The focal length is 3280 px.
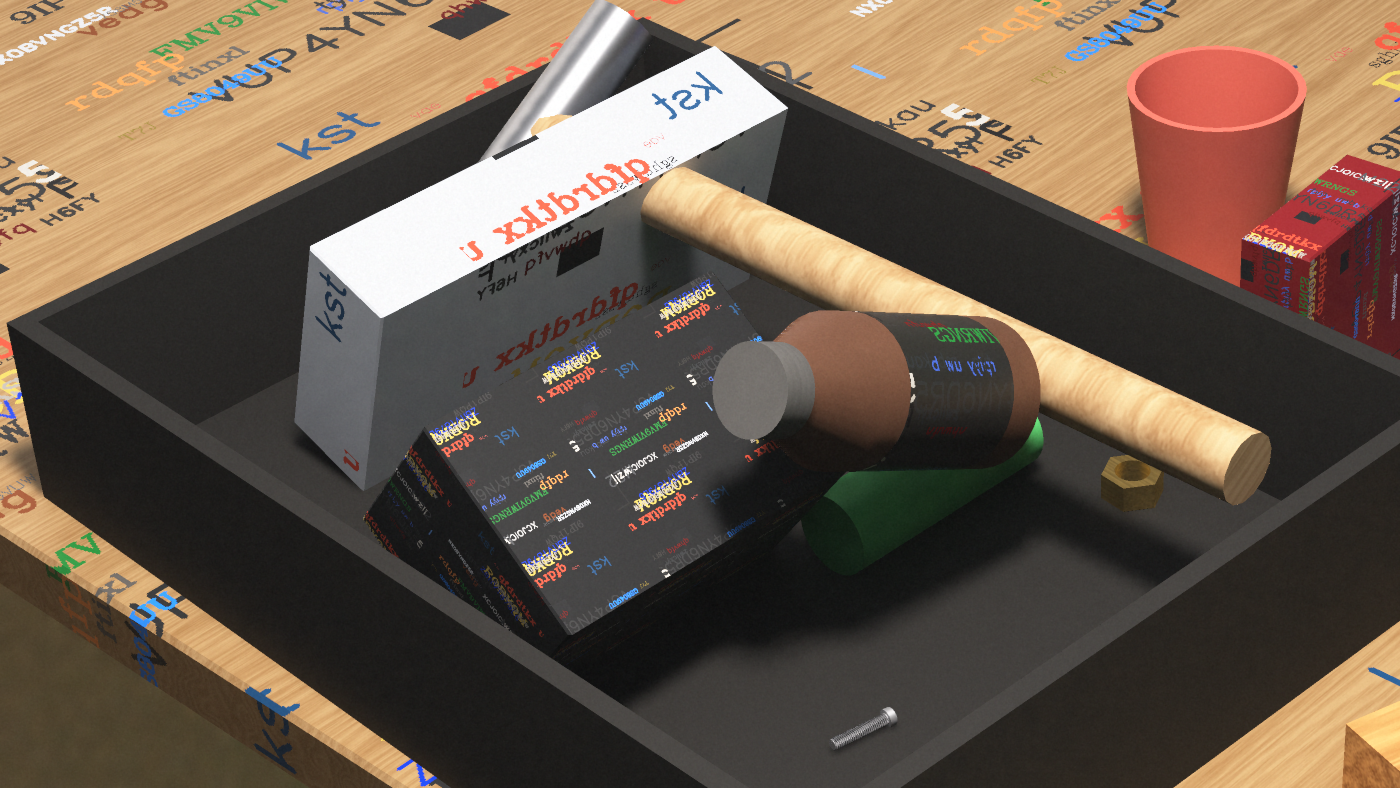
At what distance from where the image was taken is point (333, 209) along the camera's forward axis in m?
1.223

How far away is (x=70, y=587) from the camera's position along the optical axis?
3.783 ft

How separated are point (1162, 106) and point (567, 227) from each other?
251 millimetres

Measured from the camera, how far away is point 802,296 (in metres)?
1.140

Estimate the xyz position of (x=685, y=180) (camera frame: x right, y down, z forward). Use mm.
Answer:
(-5, -76, 1175)

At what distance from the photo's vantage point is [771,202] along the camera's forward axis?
50.56 inches

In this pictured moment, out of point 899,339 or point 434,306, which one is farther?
point 434,306

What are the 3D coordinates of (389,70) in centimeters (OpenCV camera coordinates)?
(-13.7, -14.2, 144.5)

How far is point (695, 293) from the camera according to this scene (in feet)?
3.543

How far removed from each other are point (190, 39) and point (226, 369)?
30.9 cm

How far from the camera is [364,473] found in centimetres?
116.8

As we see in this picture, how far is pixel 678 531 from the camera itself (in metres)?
1.037

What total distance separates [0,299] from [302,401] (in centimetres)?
18.9

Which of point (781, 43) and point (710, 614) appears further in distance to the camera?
point (781, 43)

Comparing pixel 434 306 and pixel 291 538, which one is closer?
pixel 291 538

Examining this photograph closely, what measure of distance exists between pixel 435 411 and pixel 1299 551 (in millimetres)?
324

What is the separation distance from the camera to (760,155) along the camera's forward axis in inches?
48.03
